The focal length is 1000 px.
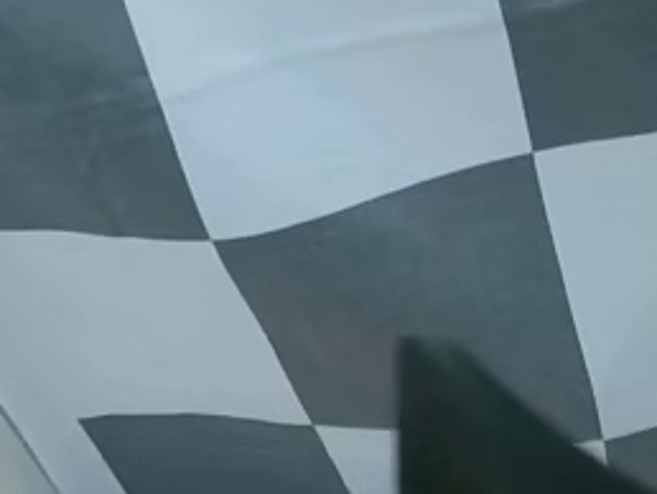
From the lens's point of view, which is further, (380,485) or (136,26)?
(380,485)

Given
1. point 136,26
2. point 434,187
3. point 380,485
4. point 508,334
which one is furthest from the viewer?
point 380,485

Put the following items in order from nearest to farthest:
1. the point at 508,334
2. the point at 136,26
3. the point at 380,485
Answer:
1. the point at 136,26
2. the point at 508,334
3. the point at 380,485

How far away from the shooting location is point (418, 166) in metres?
0.455

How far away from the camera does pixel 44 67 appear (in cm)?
43.1

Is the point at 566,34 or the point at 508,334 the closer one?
the point at 566,34

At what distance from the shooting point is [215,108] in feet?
1.434

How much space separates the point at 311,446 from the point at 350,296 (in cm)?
13.0

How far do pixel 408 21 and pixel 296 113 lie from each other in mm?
65

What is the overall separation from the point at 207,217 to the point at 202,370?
116 millimetres

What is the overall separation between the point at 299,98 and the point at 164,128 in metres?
0.064

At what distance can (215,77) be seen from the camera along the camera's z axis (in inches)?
16.89

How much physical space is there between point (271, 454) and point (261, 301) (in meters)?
0.135

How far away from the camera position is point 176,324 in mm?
530

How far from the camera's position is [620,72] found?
428 millimetres

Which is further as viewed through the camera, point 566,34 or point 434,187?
point 434,187

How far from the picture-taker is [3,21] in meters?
0.419

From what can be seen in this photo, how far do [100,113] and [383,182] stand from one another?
0.436 feet

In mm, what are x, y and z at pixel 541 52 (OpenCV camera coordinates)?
(91, -84, 422)

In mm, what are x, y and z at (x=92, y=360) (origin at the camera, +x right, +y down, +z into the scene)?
(-134, 63, 568)

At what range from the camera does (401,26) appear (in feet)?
1.361

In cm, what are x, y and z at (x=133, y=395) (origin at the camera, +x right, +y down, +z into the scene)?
(-11.4, 8.5, 58.6)

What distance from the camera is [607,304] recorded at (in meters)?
0.491
